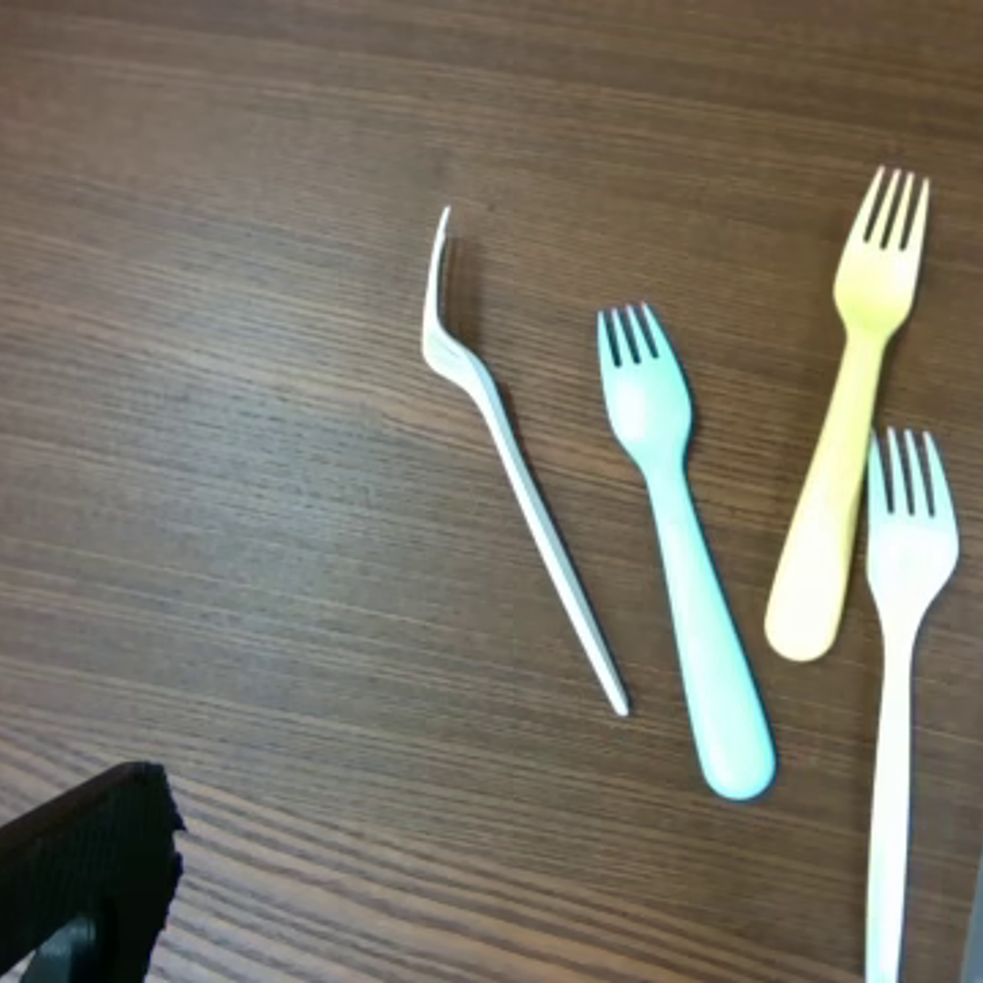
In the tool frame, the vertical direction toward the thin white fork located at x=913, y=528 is down.
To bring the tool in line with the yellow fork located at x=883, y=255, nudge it right.
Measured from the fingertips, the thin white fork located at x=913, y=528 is 20 centimetres away.
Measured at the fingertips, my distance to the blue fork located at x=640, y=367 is 20 centimetres.
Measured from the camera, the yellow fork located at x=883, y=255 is 29 centimetres away.
